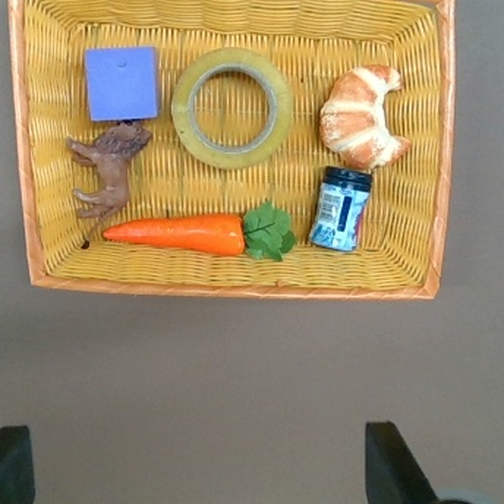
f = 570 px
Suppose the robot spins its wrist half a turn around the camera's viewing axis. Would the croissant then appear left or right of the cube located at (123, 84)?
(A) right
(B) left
(B) left
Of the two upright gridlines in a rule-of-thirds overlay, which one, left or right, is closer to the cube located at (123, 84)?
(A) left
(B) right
(A) left
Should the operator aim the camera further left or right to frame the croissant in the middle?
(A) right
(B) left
(A) right
